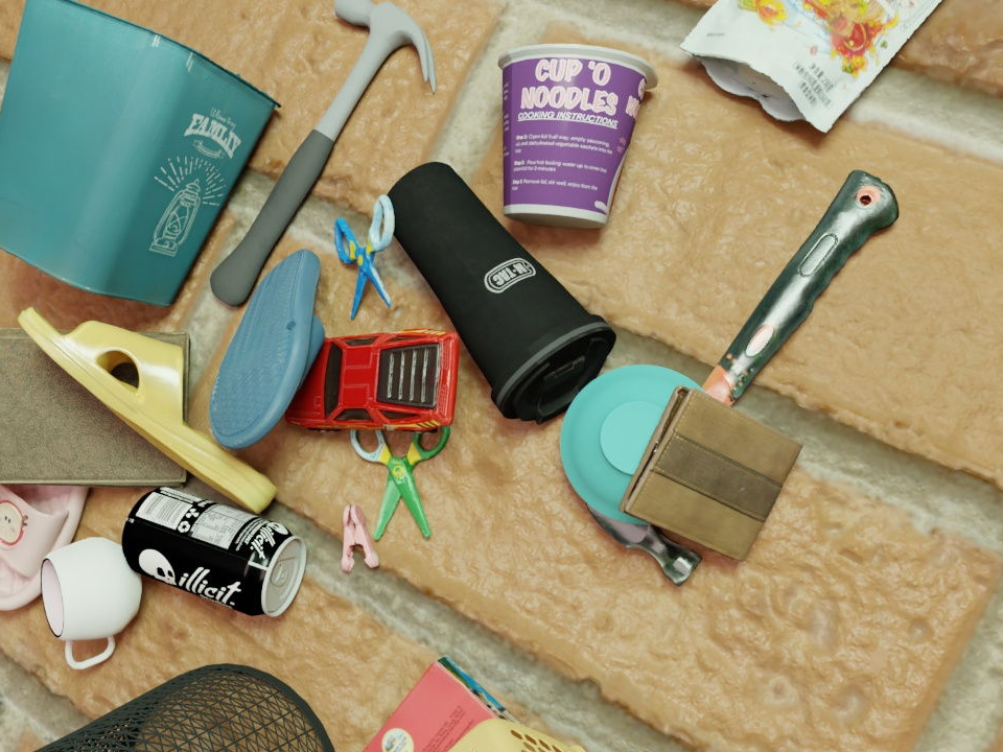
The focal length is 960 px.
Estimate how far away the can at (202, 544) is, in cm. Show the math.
Edges: (126, 519), (301, 583)
Physical size parallel to the image plane ≈ 16.1 cm
Size in the image = √((301 − 126)² + (583 − 519)²) = 186 px
Distance from the camera = focal length × physical size / size in the image = 960 × 16.1 / 186 = 83.1 cm
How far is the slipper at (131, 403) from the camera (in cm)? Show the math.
Edges: (29, 308), (264, 510)
Physical size parallel to the image plane ≈ 26.8 cm
Size in the image = √((264 − 29)² + (510 − 308)²) = 310 px
Distance from the camera = focal length × physical size / size in the image = 960 × 26.8 / 310 = 83.0 cm
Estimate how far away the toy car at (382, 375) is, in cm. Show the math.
Edges: (287, 407), (455, 411)
Physical size parallel to the image plane ≈ 13.9 cm
Size in the image = √((455 − 287)² + (411 − 407)²) = 168 px
Distance from the camera = focal length × physical size / size in the image = 960 × 13.9 / 168 = 79.4 cm
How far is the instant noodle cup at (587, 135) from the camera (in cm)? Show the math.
Edges: (577, 43), (577, 228)
Physical size parallel to the image plane ≈ 14.8 cm
Size in the image = 228 − 43 = 185 px
Distance from the camera = focal length × physical size / size in the image = 960 × 14.8 / 185 = 76.8 cm
